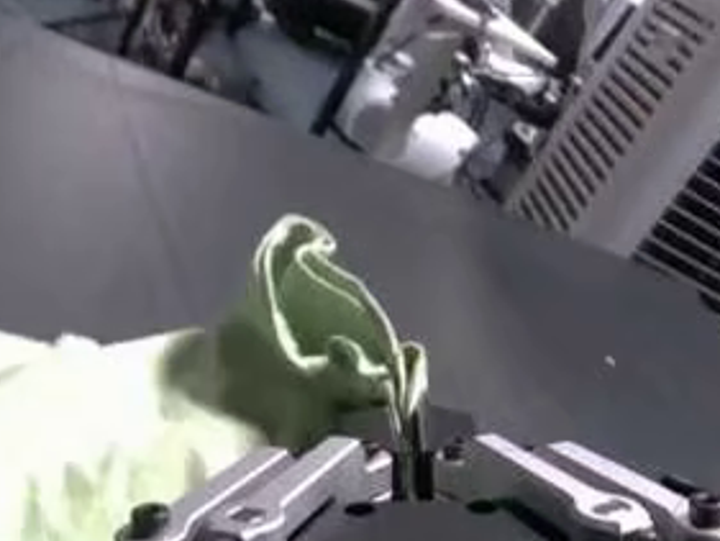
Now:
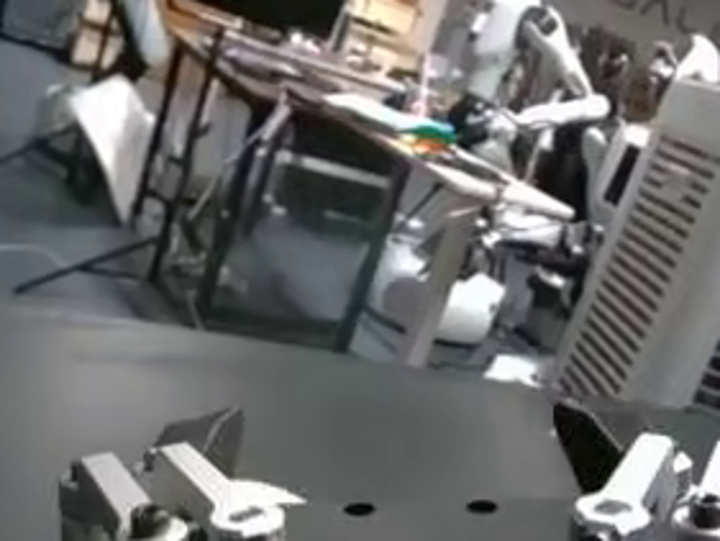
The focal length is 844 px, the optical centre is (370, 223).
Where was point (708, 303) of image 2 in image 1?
[665, 171]
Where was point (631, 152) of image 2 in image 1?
[629, 10]
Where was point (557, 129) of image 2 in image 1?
out of view
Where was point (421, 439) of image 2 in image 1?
[313, 201]
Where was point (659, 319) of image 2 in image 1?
[613, 177]
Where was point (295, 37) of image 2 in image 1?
out of view
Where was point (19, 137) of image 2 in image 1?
out of view
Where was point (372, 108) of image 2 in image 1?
out of view
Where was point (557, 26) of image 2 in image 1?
out of view
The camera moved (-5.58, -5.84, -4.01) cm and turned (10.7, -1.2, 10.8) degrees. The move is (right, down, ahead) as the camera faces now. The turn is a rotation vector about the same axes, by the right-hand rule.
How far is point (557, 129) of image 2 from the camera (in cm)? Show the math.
Match in image 1: out of view, so can't triangulate
Depth by eye ≈ 290.7 cm
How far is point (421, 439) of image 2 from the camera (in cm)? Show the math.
Match in image 1: (313, 201)
Lens distortion: small
Corrected for the turn = (313, 201) rotated by (-10.7, 1.2, -10.8) degrees = (342, 368)
Parallax in x = 342 - 421 = -79 px
Pixels from centre = 342 - 370 = -28 px
Depth = (focal length · move right - pixels from centre · move ahead) / parallax = (844 · (-5.58) - (-28) · (-4.01)) / (-79) = (-4709.52 - 112.28) / (-79) = -4821.8 / (-79) = 61.0 cm
